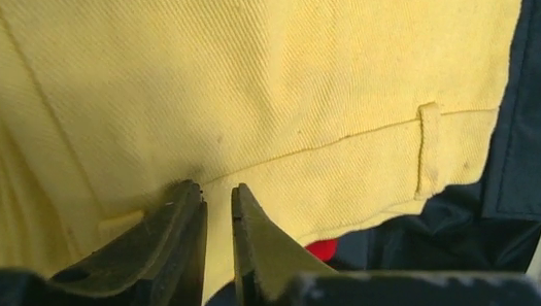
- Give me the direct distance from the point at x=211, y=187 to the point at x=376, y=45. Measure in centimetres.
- ~8.6 centimeters
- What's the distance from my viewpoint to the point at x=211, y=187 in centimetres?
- ~14.9 centimeters
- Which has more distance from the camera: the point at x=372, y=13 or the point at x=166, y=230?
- the point at x=372, y=13
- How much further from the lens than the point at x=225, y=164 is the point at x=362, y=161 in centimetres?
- ~4.3 centimeters
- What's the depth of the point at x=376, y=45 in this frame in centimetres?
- ~17.7 centimeters
